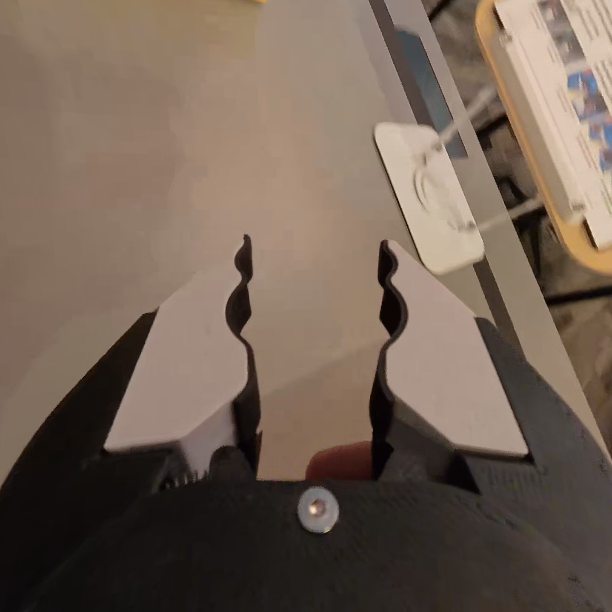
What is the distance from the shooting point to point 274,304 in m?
0.329

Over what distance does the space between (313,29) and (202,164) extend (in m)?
0.298

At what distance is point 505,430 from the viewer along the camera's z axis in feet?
0.218

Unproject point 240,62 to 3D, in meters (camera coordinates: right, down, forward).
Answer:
(-0.074, -0.276, 0.363)

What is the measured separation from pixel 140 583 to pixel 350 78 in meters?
0.555

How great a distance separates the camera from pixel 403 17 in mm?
576

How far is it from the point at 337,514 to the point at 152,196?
0.979 feet

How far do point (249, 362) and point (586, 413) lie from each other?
74.4 cm

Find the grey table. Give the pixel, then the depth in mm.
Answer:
(106, 153), 274 mm

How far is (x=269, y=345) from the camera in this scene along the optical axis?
319 mm

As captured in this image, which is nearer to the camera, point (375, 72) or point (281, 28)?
point (281, 28)

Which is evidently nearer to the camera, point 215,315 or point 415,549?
point 415,549

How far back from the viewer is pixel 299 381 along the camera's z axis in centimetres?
32.7

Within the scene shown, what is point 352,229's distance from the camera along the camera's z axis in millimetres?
403

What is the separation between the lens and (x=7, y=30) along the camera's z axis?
25.1cm

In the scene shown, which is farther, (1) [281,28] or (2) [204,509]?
(1) [281,28]

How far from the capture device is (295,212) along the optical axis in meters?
0.364

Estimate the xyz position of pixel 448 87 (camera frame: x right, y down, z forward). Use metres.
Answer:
(0.270, -0.419, 0.607)
